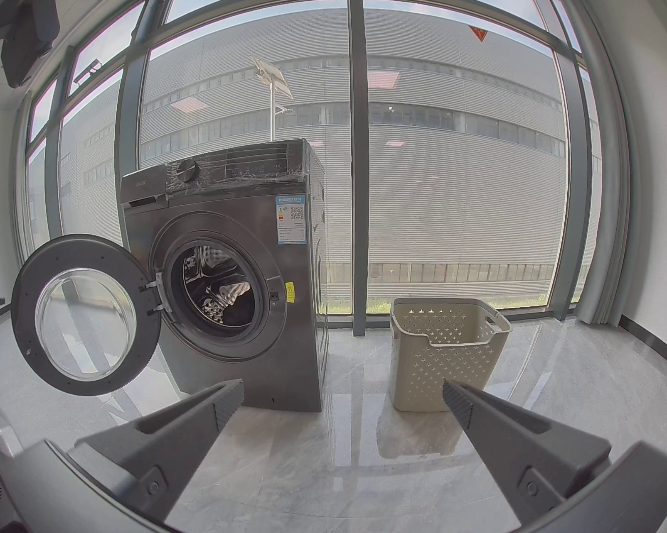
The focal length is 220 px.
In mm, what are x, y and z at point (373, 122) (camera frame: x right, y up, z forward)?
(184, 675, 890)

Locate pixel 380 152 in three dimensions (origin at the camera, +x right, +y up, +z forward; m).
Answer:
(0.217, 0.543, 0.942)

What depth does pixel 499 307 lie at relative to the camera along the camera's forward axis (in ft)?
3.960

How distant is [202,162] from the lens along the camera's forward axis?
444mm

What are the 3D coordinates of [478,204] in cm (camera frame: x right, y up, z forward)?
(77.3, 33.7, 100.3)

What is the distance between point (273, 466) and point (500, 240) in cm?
148.8

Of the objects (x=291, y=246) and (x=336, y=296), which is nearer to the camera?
(x=291, y=246)

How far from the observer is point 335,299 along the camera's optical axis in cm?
122.1

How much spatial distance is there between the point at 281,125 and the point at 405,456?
1.454 m

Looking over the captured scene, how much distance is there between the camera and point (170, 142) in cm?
101.9

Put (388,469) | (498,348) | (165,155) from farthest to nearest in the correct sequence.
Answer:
(165,155)
(498,348)
(388,469)

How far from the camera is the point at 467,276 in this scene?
1.144 metres

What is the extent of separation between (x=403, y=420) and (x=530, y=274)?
4.171ft

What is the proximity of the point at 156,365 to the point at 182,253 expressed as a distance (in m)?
0.774

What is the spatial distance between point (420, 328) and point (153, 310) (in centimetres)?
92.2

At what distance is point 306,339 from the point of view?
1.839 ft

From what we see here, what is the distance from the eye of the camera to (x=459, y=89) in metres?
0.815

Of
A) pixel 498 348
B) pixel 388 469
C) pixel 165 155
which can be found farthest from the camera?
pixel 165 155

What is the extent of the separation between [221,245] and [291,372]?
413 mm

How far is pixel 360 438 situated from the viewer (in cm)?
56.3

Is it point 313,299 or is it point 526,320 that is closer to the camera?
point 313,299

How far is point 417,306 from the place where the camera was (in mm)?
775

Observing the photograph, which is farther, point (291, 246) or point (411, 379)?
point (411, 379)
